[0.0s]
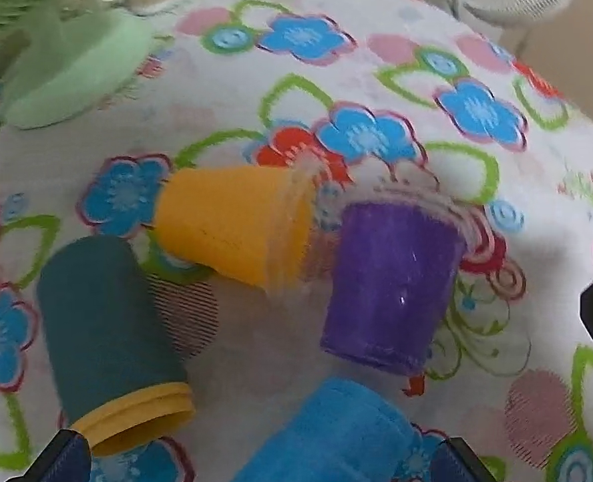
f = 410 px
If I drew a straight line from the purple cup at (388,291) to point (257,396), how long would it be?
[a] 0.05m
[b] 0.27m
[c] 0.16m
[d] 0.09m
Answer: d
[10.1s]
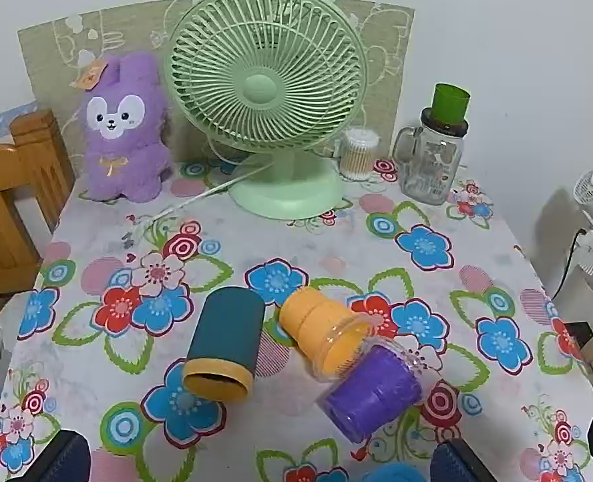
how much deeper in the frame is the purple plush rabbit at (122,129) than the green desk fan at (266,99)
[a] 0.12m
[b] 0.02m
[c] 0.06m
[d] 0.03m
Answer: a
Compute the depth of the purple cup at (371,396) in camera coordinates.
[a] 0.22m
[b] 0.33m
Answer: b
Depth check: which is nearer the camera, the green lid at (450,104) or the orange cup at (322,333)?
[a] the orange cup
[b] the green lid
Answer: a
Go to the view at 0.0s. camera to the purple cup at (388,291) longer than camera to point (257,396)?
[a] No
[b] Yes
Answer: a
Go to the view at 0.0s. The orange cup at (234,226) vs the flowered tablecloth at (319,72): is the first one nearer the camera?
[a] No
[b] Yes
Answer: b
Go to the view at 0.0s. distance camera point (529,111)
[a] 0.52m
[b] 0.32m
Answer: b
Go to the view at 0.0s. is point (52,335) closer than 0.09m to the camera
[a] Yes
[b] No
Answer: b
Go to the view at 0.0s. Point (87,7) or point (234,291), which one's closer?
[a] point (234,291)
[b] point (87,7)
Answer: a
